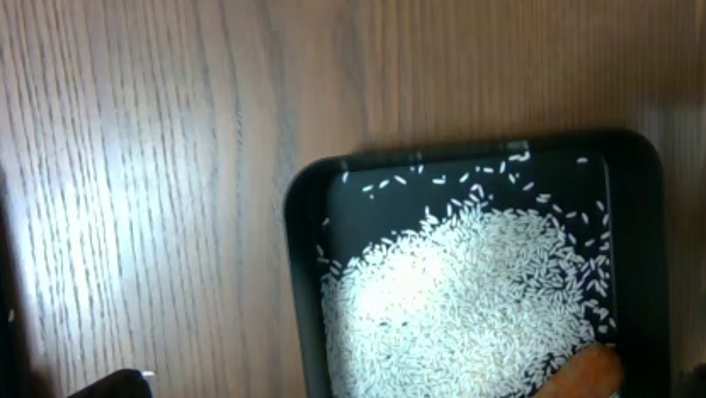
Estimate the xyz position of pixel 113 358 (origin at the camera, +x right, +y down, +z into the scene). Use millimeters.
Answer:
(-128, 86, 311)

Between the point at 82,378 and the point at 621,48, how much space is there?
34.6 cm

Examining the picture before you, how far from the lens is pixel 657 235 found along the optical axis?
271 mm

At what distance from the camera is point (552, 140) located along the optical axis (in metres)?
0.294

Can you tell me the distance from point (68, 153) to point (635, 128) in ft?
1.002

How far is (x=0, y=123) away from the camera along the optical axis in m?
0.297

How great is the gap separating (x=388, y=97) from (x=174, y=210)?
128mm

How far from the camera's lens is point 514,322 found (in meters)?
0.306

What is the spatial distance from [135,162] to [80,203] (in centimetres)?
3.5

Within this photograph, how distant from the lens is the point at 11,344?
0.304 metres

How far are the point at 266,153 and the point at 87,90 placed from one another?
0.094 meters

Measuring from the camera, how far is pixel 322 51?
0.293 meters

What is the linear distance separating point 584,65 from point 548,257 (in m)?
0.109

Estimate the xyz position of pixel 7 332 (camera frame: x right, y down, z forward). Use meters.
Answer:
(-0.178, 0.069, 0.304)

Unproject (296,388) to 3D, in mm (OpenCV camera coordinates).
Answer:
(-31, 106, 313)

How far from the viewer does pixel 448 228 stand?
30.1cm

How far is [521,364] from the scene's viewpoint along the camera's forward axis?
12.15 inches

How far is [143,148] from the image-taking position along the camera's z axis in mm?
299
